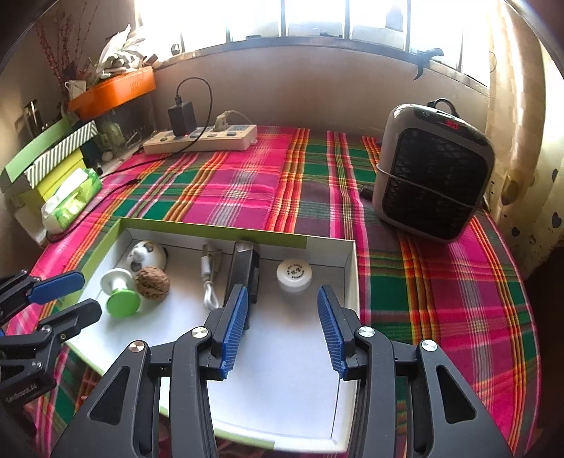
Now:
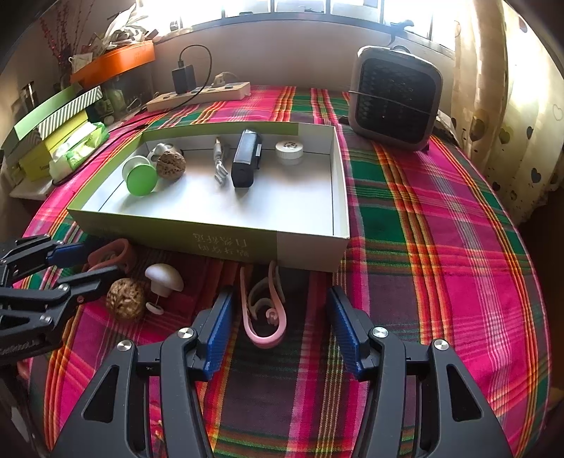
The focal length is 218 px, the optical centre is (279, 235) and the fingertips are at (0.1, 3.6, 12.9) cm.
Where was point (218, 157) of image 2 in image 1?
[207, 278]
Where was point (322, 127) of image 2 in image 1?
[337, 240]
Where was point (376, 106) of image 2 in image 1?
[410, 194]
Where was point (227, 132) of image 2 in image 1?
[218, 237]
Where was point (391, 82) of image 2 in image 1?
[432, 164]
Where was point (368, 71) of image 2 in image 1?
[406, 145]
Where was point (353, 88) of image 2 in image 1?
[384, 167]
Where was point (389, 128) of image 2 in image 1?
[422, 221]
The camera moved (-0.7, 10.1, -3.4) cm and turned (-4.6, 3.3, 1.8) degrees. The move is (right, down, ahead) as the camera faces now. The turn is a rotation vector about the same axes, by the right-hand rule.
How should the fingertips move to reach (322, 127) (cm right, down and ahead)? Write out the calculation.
Match in image 1: (337, 240)
Lens distortion: too large to triangulate
Depth by eye ≈ 19.6 cm
Right of the camera ≈ 4.2 cm
Down from the camera ≈ -10.8 cm
From the fingertips = (right, down, depth) − fingertips = (4.2, -10.8, 19.6) − (0.1, 3.6, 12.9) = (4.1, -14.4, 6.7) cm
Between the fingers? no
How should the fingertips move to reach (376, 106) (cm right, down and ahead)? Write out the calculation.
Match in image 1: (410, 194)
Lens distortion: too large to triangulate
Depth by eye ≈ 21.3 cm
Right of the camera ≈ 11.8 cm
Down from the camera ≈ -15.7 cm
From the fingertips = (right, down, depth) − fingertips = (11.8, -15.7, 21.3) − (0.1, 3.6, 12.9) = (11.7, -19.3, 8.4) cm
Between the fingers? no
